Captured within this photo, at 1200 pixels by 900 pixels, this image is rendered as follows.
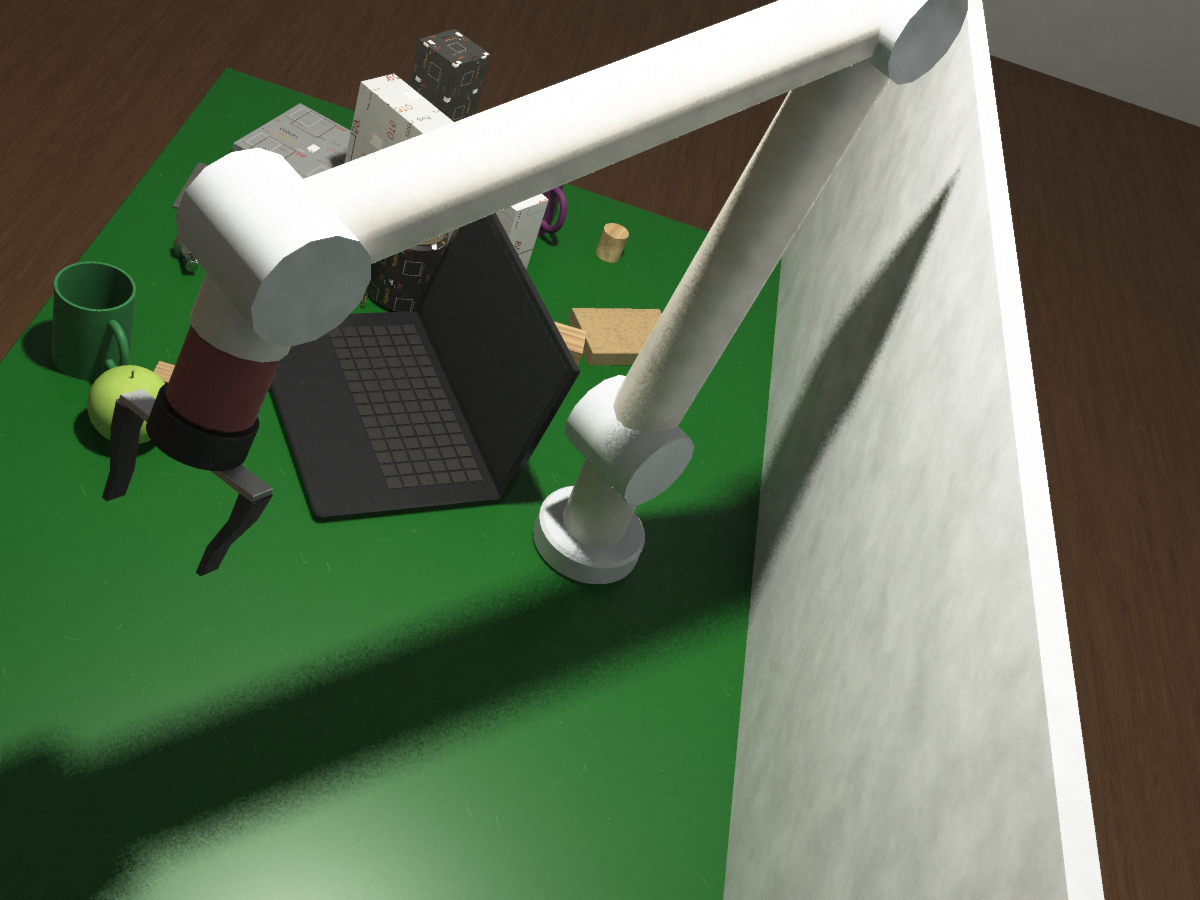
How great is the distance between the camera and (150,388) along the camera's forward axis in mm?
1452

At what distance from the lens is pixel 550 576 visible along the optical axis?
152.8 centimetres

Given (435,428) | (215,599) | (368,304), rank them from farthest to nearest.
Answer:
1. (368,304)
2. (435,428)
3. (215,599)

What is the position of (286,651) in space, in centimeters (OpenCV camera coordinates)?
(-30.2, 19.4, 136.1)

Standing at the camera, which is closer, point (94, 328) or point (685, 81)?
point (685, 81)

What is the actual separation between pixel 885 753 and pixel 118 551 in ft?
2.569

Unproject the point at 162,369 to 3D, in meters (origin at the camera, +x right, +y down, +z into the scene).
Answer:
(-0.474, -0.087, 1.533)

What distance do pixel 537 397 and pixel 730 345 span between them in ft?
1.570

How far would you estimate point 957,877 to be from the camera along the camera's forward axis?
0.827 metres

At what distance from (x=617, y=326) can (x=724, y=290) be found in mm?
522

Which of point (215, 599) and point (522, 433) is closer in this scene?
point (215, 599)

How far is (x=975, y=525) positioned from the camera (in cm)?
97.9

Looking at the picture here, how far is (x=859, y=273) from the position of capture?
1.576 metres

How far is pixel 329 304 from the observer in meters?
0.958

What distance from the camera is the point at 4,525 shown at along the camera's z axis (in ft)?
4.494

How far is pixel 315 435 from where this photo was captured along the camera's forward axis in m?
1.559

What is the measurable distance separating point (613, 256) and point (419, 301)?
13.12 inches
